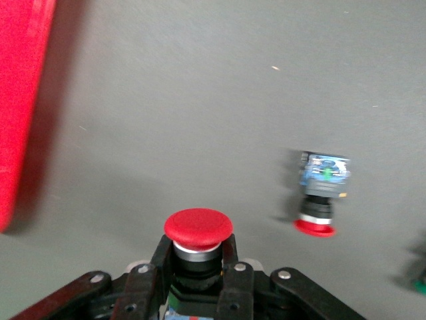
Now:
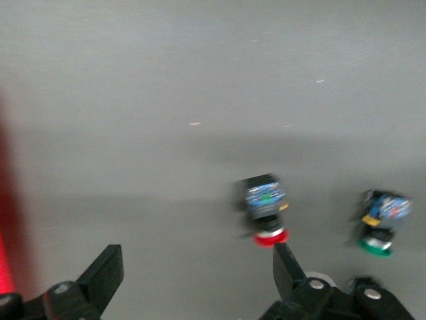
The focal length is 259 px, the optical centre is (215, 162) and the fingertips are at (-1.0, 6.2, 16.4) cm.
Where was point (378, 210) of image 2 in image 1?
out of view
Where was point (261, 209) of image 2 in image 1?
[318, 184]
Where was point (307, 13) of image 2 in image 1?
out of view
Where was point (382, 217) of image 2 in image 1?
out of view
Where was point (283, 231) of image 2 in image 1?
[329, 223]
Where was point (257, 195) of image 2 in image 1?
[319, 167]
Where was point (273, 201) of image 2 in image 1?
[334, 180]
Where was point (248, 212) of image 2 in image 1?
[301, 185]
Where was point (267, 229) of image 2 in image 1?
[315, 212]
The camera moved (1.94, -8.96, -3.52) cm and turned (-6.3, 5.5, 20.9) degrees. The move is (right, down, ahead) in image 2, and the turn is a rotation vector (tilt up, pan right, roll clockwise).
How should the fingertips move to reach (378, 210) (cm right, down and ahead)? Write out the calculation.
Match in image 1: out of view, so can't triangulate
Depth ~ 30.8 cm
Right of the camera ~ 19.7 cm
Down from the camera ~ 5.7 cm
From the fingertips = (right, down, depth) - fingertips = (19.7, 5.7, 30.8) - (-1.0, 6.2, 16.4) = (20.7, -0.5, 14.4) cm
Is that point where the fingertips would close? no
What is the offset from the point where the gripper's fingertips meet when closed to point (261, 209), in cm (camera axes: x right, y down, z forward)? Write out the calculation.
Match in image 1: (318, 184)
Lens distortion: small
With the camera's turn undone = (318, 184) rotated by (6.3, -5.5, -20.9) degrees = (287, 123)
Disparity in y = 123 - 209 = -86 px
Pixels from centre = 123 - 162 = -39 px
Depth = (focal length * move down - pixels from centre * move ahead) / disparity = (259 * (-8.96) - (-39) * (-3.52)) / (-86) = (-2320.64 - 137.28) / (-86) = -2457.92 / (-86) = 28.6 cm
Right of the camera ~ 5.2 cm
Down from the camera ~ 5.1 cm
From the fingertips = (right, down, depth) - fingertips = (5.2, 5.1, 28.6) - (-1.0, 6.2, 16.4) = (6.2, -1.1, 12.2) cm
Is that point where the fingertips would close? no
